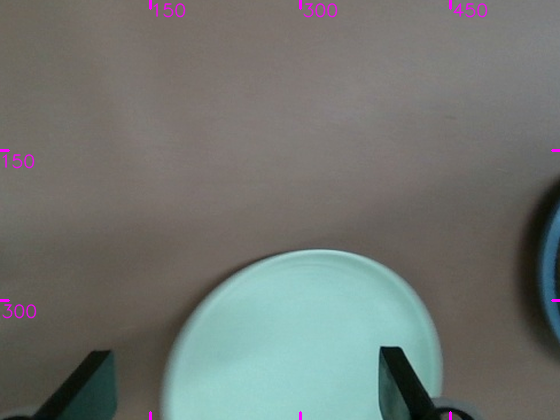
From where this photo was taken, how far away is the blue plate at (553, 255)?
14.4 inches
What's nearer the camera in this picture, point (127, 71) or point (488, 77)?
point (127, 71)
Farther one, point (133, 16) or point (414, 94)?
point (414, 94)
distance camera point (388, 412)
5.4 inches
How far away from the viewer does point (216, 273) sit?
12.7 inches
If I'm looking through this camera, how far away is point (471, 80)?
14.1 inches
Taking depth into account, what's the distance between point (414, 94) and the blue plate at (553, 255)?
6.9 inches
